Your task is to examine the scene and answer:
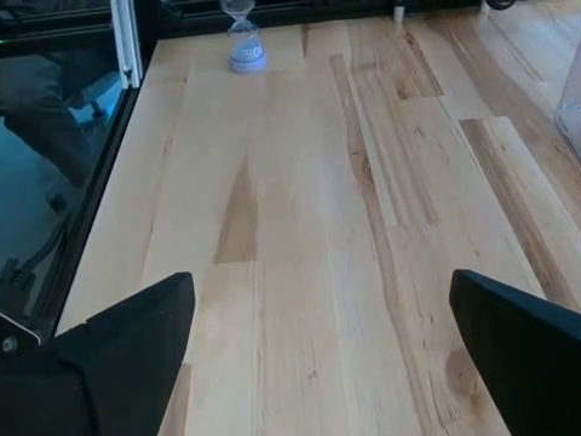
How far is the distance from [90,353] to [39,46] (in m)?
0.63

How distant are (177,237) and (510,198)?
253mm

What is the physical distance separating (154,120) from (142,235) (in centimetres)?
14.8

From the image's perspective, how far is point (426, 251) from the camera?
0.27 m

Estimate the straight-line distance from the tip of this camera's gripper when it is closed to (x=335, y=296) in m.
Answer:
0.15

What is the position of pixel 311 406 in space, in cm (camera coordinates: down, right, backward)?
(10.3, 1.2, -21.4)

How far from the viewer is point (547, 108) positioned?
0.35 m

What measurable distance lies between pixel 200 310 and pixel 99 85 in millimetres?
1253

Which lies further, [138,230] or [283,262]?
[138,230]

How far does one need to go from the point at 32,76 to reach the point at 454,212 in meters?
1.07

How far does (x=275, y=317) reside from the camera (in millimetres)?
249

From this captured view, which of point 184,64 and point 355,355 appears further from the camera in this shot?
point 184,64

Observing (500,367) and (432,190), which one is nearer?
(500,367)

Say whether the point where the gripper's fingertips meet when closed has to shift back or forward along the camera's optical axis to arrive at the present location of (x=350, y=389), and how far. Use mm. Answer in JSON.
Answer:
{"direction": "forward", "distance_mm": 108}

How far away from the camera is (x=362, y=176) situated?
320 mm

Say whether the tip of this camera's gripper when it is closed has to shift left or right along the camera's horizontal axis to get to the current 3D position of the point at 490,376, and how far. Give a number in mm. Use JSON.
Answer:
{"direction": "right", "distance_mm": 35}

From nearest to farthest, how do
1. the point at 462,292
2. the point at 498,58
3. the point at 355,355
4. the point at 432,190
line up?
the point at 462,292 → the point at 355,355 → the point at 432,190 → the point at 498,58

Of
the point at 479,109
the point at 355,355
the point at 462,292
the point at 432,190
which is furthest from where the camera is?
the point at 479,109

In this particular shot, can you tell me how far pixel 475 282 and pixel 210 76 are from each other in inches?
16.01

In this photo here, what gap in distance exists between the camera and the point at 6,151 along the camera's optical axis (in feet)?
5.72

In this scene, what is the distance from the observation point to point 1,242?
4.607ft

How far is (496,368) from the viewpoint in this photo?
87mm

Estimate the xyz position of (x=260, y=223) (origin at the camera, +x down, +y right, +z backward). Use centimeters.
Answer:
(0.4, -2.3, -29.9)

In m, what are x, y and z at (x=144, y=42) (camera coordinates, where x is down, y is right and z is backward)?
(-0.223, -0.186, -0.498)

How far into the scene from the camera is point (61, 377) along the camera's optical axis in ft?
0.18

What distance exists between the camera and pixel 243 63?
16.93 inches

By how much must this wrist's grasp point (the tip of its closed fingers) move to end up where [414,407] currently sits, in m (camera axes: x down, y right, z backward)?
(0.083, 0.055, -0.100)
